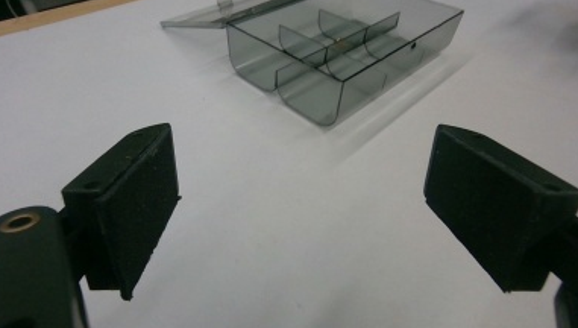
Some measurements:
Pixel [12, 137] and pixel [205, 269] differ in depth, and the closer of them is pixel [205, 269].
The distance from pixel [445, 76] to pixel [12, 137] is 36.4 cm.
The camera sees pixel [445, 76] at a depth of 31.0 cm.
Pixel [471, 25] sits 39.6 cm from the camera.
